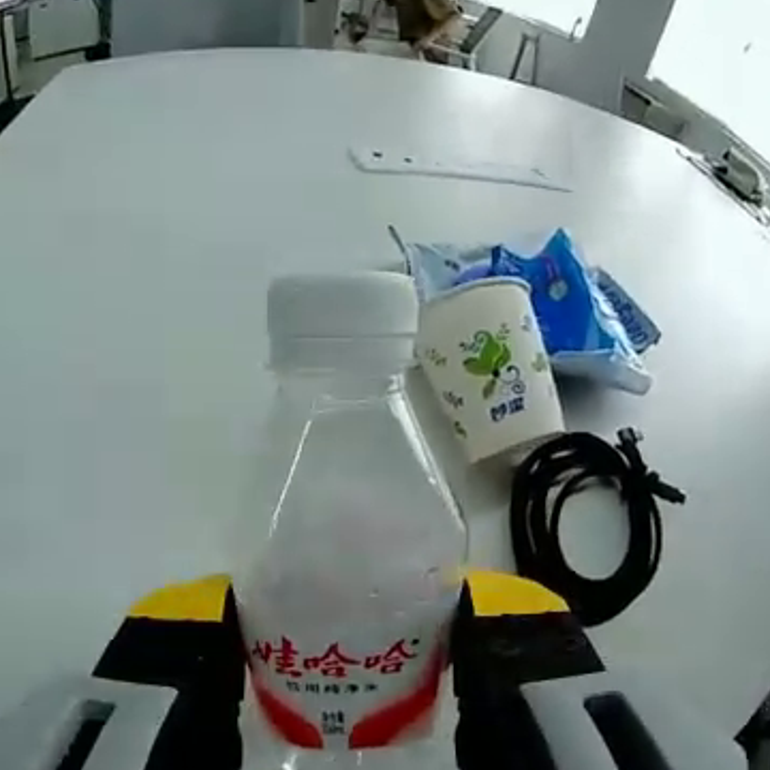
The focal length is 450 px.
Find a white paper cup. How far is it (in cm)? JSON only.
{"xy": [480, 349], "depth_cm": 20.7}
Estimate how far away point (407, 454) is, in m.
0.084
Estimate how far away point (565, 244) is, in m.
0.301
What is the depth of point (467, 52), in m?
2.074
